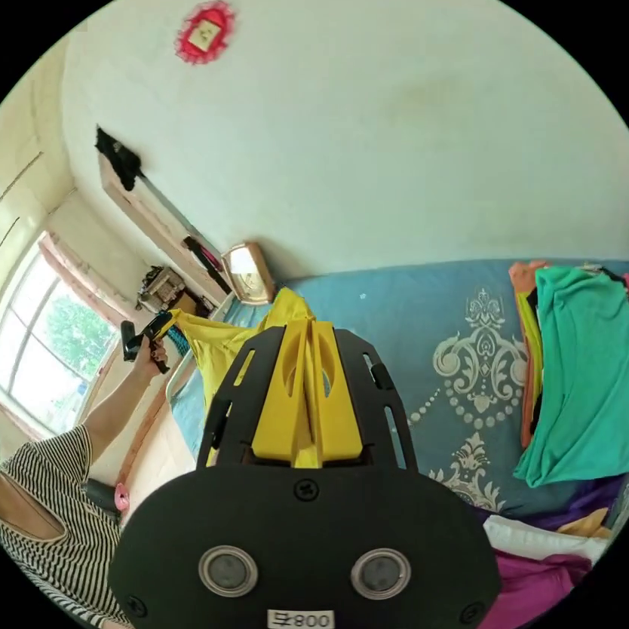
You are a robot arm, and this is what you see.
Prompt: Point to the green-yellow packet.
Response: No green-yellow packet in this image.

Prompt: Am I right that the surface at (174, 225) is closer to the camera than the surface at (436, 321), or not? Write 1 for yes and 0 for no.
Response: 0

Prompt: What is the distance between the camera and the bedspread seen at (410, 321), in millimeters? Just the number.
Response: 582

Prompt: how far is it the surface at (394, 283) to the surface at (225, 286)
Answer in millimeters. Just the number.
Response: 1278

